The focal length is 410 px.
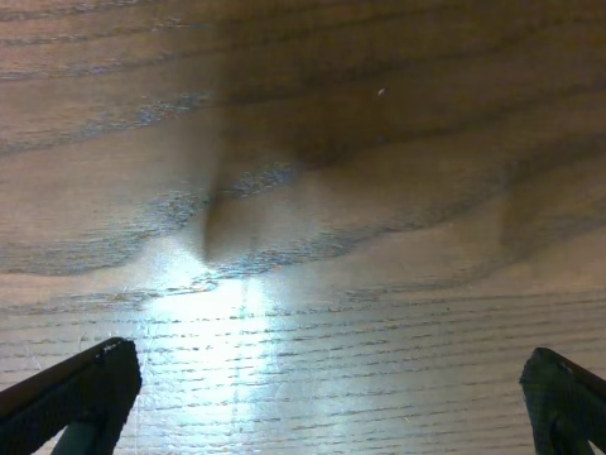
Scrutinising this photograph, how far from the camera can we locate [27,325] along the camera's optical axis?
0.456ft

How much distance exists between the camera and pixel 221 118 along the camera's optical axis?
0.115m

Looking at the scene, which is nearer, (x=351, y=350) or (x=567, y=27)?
(x=567, y=27)

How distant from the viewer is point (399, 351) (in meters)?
0.131

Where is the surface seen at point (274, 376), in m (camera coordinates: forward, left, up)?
(0.137, 0.009, -0.049)

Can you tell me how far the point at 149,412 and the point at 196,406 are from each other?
0.056ft

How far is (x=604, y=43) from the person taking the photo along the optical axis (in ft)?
0.332

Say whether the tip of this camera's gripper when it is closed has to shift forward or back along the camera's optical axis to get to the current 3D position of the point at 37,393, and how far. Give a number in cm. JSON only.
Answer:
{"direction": "back", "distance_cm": 2.2}

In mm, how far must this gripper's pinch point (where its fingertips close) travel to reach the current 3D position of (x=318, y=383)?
45

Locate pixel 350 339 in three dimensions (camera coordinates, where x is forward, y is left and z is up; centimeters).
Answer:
(13.1, -1.5, -3.6)

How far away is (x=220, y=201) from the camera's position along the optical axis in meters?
0.122

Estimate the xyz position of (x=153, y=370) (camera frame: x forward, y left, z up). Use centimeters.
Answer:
(14.0, 5.0, -4.8)

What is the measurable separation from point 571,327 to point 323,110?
0.334 ft

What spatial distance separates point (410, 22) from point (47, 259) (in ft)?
0.419

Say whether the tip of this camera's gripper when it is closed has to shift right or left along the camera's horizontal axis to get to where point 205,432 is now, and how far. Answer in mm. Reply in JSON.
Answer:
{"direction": "left", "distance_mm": 40}

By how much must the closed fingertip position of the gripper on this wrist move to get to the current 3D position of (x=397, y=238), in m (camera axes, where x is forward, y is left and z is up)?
(0.026, -0.023, 0.031)

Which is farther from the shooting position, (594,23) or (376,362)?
(376,362)

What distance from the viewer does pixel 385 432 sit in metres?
0.140

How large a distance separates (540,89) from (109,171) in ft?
0.403

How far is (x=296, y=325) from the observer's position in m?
0.131

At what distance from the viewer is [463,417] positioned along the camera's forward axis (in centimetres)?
13.6

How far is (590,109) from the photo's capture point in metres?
0.106

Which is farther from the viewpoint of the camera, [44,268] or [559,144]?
[44,268]

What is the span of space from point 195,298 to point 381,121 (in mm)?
78

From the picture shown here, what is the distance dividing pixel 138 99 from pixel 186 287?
0.187 feet
